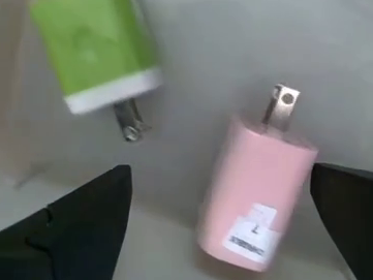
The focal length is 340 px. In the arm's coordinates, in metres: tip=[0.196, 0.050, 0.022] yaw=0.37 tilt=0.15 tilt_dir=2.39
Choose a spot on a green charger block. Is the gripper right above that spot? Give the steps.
Green charger block: at (94, 44)
Going straight down, the gripper lands at: (224, 149)
Offset right in the picture ~ -0.042 m
Offset up in the picture ~ 0.042 m
Picture right, in the arm's axes = (cos(yaw), sin(yaw)) = (cos(0.37), sin(0.37)) = (0.932, 0.362)
Picture up, in the arm's axes = (-sin(yaw), cos(yaw)) = (-0.362, 0.932)
Move = offset right * picture right + offset up * picture up = -0.042 * (0.932, 0.362) + 0.042 * (-0.362, 0.932) = (-0.054, 0.024) m
Target = tip + move = (0.196, 0.050) + (-0.054, 0.024) = (0.142, 0.074) m
Length of the move = sqrt((-0.054)**2 + 0.024**2) = 0.059 m
Lined up (within 0.02 m)? 0.059 >= 0.02, so no
